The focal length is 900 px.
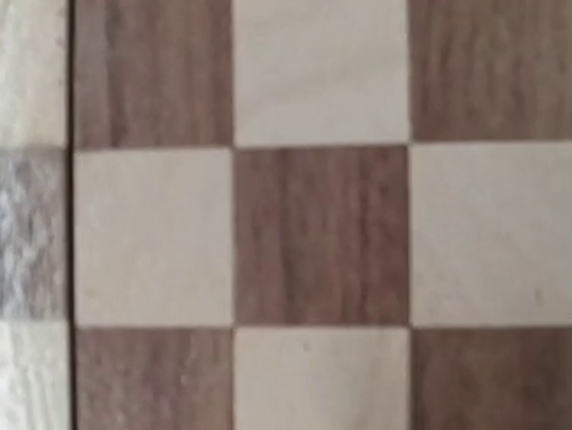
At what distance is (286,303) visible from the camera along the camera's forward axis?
0.152m

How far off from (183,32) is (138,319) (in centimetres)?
5.0

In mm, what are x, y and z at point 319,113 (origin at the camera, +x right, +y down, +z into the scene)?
(6, -17, 151)

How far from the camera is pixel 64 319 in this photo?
0.510 ft

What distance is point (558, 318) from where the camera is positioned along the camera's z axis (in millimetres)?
148

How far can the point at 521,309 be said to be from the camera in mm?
149

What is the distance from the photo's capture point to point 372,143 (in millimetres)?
151

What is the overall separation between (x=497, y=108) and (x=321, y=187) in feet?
0.106

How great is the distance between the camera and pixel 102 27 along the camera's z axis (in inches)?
6.07

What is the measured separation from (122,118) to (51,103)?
13 mm

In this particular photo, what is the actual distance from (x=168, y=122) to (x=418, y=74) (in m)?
0.043

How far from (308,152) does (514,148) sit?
3.5 cm

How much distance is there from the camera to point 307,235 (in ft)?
0.497

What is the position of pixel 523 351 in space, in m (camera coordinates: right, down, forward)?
(0.040, 0.023, 0.149)

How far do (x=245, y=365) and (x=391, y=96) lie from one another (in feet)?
0.170

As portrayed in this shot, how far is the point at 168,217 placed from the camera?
154 mm

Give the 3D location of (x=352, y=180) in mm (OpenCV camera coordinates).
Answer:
(11, -6, 151)

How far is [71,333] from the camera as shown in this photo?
155 millimetres
